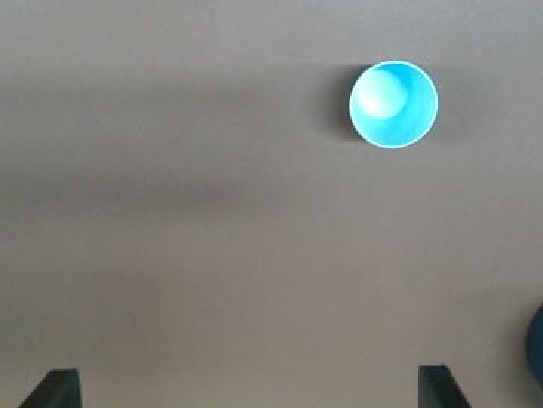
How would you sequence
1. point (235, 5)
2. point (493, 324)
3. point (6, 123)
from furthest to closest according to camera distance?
point (493, 324), point (6, 123), point (235, 5)

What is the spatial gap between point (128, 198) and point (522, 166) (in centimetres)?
41.3

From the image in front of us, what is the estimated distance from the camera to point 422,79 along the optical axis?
1.704ft

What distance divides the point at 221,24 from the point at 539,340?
465mm

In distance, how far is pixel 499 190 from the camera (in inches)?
23.19

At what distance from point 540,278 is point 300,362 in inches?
11.14

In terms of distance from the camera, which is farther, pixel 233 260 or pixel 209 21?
pixel 233 260

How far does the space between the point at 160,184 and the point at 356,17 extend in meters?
0.264

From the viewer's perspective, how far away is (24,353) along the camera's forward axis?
2.267ft

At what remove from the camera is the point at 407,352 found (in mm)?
658

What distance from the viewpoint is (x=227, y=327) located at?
661mm

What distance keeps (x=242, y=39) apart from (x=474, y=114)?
9.56 inches

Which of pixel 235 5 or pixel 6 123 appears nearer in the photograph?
pixel 235 5

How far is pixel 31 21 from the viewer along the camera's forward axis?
56.1 cm

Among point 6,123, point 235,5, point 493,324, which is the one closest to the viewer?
point 235,5

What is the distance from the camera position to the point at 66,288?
65.8cm

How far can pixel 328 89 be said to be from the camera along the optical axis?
56.6cm

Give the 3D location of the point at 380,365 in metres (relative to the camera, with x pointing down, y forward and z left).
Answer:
(0.184, 0.666, -0.125)

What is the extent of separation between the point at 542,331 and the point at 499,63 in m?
0.286

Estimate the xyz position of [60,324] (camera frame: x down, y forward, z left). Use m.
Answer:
(0.137, 0.674, 0.242)

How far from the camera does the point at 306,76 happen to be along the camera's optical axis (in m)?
0.563

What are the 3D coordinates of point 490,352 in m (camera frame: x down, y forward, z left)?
(0.167, 0.652, -0.248)
